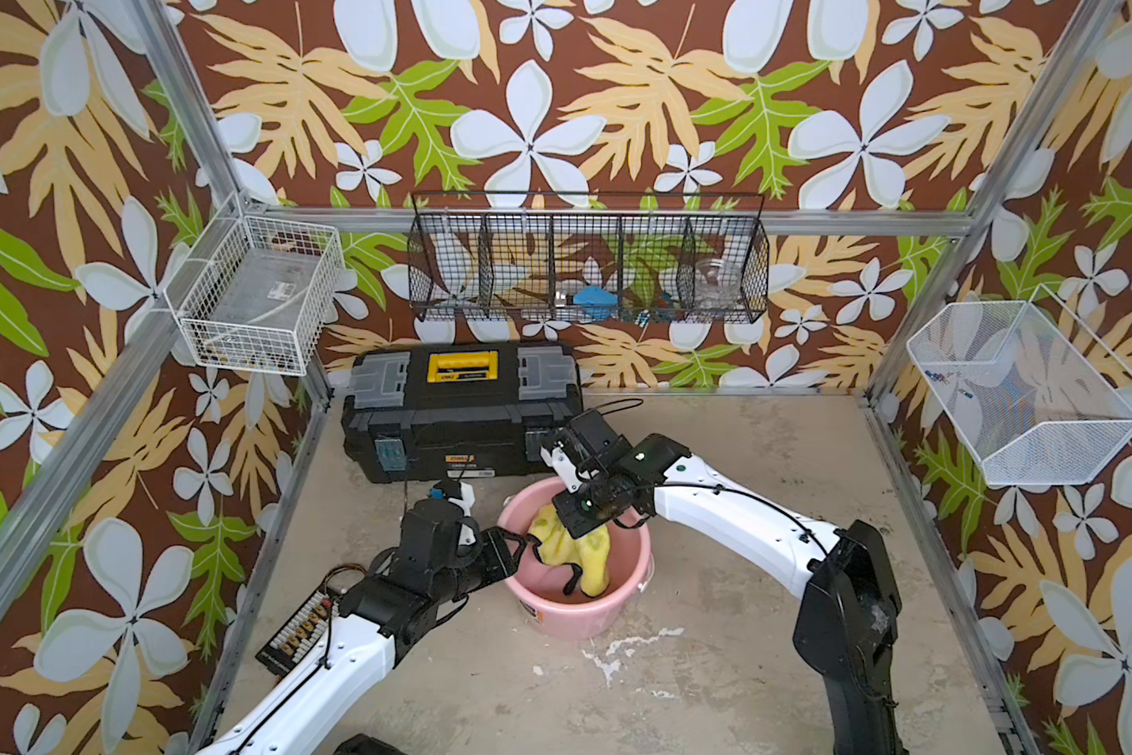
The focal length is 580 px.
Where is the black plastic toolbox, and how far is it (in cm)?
(449, 408), 96.6 cm
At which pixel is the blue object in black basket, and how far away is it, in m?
(598, 301), 0.963 m
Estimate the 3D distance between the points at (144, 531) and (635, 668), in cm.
68.9
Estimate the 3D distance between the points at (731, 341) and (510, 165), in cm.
55.3
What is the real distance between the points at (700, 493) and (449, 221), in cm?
62.9
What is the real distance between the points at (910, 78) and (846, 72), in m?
0.094
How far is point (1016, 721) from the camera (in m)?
0.873
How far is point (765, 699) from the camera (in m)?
0.846
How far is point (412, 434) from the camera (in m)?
0.964
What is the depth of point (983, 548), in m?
0.947
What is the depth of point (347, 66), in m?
0.791
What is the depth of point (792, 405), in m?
1.231
